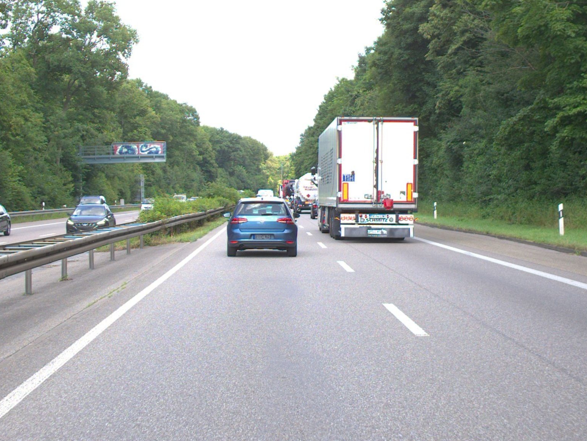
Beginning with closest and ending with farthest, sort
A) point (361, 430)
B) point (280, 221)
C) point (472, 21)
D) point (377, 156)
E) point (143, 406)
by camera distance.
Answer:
point (361, 430) → point (143, 406) → point (280, 221) → point (377, 156) → point (472, 21)

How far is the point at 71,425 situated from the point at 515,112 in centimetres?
5715

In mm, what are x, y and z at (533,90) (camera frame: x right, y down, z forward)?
(10895, -5831, 59426)

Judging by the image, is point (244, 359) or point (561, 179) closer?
point (244, 359)

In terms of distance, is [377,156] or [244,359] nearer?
[244,359]

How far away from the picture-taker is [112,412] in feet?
29.8

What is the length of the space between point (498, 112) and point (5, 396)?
181 feet

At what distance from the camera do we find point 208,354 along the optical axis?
1239 centimetres

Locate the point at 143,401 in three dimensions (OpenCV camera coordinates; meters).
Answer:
(-1.10, 1.31, 9.59)

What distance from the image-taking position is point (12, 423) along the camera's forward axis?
8699 mm

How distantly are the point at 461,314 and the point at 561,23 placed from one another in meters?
30.7

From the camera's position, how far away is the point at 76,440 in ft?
27.1

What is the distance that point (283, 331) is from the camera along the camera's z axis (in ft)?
47.7

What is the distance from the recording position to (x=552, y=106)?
175 feet

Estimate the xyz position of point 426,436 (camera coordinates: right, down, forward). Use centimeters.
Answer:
(85, 137, 837)

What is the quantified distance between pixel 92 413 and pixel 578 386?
12.9 ft

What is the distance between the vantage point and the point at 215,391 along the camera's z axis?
10.1 m

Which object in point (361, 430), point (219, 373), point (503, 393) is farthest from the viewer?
point (219, 373)

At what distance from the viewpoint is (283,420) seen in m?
8.81

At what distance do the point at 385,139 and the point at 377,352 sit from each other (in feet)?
94.0

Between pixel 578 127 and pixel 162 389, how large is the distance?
37.5m

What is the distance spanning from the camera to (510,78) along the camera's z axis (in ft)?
206

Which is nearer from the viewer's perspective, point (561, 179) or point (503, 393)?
point (503, 393)
